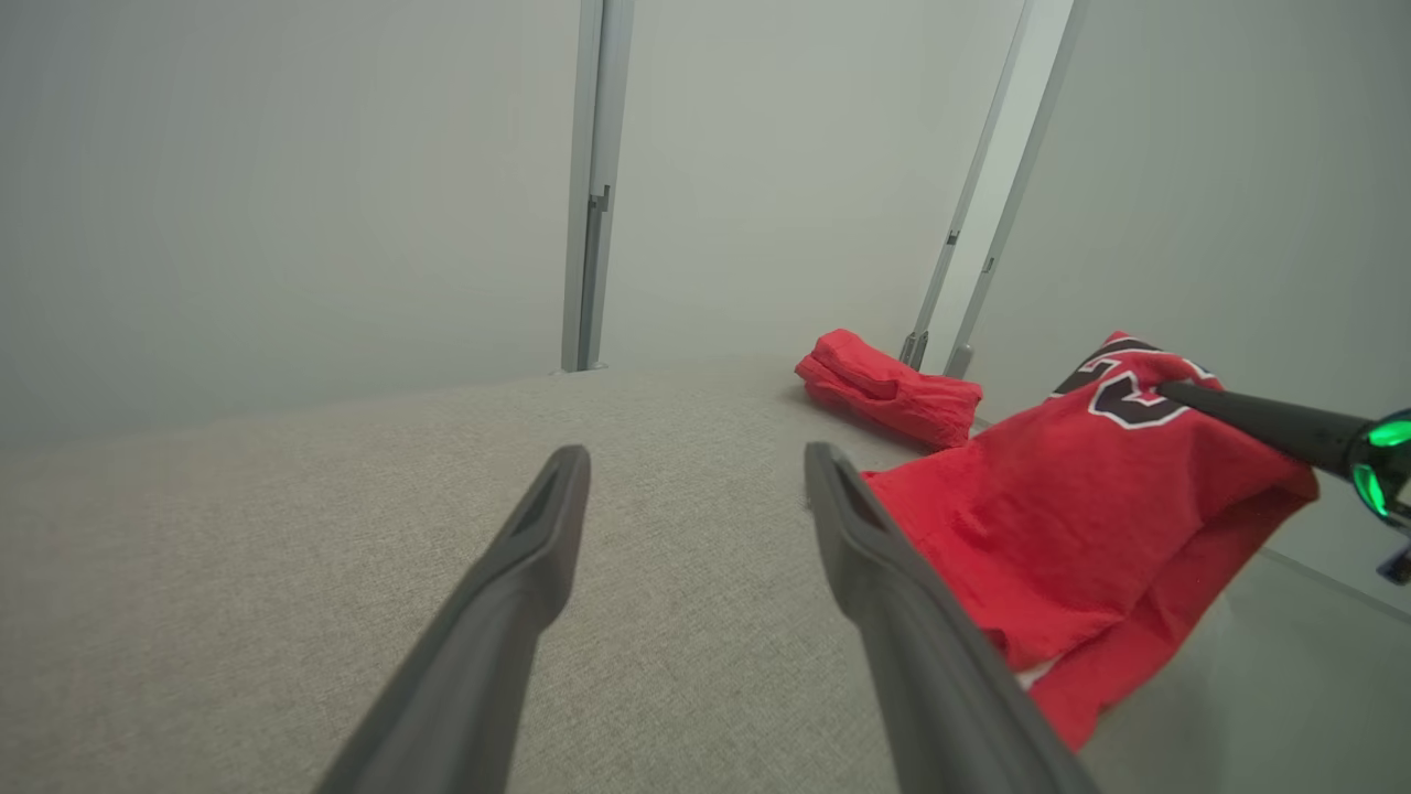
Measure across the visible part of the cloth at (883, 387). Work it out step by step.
Physical size ~ 14.4 cm
Edge pixels: (806, 355), (971, 424)
Size in the image = sqrt((971 - 806)**2 + (424 - 355)**2) = 179 px
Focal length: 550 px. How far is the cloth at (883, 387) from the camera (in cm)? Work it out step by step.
Distance from the camera = focal length * physical size / size in the image = 550 * 14.4 / 179 = 44.2 cm
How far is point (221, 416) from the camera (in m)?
0.546
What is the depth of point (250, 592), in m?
0.209
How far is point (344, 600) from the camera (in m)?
0.213
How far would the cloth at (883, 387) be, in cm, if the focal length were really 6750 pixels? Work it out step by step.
Distance from the camera = focal length * physical size / size in the image = 6750 * 14.4 / 179 = 543.0 cm
